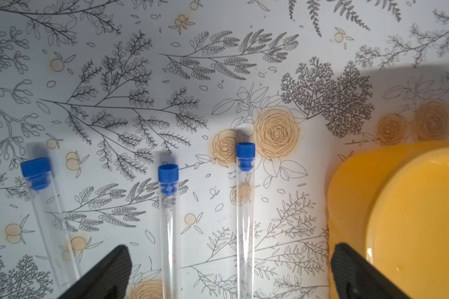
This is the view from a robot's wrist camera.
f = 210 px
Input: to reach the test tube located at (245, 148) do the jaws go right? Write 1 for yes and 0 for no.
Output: 1
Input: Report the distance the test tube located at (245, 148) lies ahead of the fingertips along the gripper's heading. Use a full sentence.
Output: The axial distance from the jaws to the test tube located at (245, 148) is 3.0 inches.
